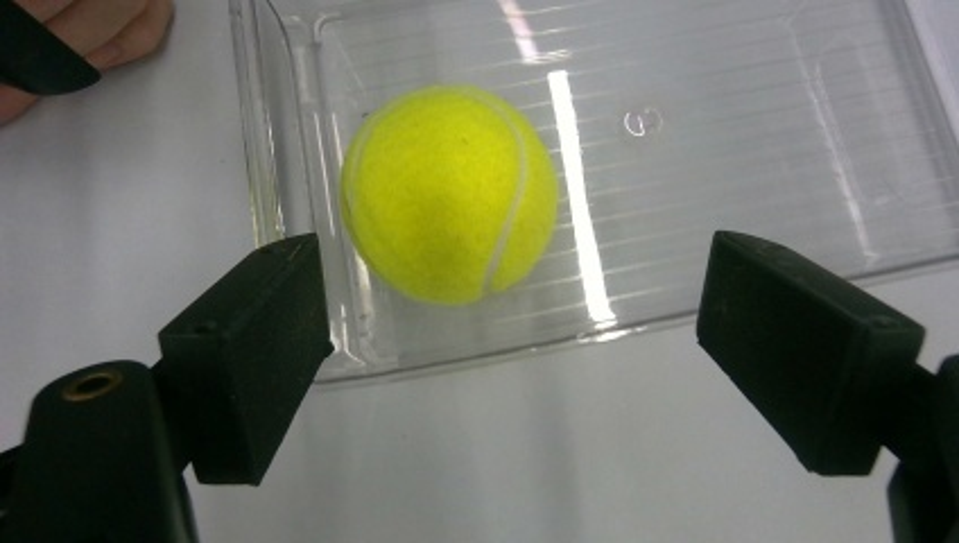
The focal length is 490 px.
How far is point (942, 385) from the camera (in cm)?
6.2
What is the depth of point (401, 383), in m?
0.192
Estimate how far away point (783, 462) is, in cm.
18.5
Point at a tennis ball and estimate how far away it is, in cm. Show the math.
Pixel: (448, 179)
Edge pixels: (405, 95), (491, 289)
Apparent span = √((491 - 405)² + (289 - 95)²) = 212 px
Real span ≈ 6.1 cm
Distance from the camera = focal length · real span / apparent span = 490 · 6.1 / 212 = 14.1 cm
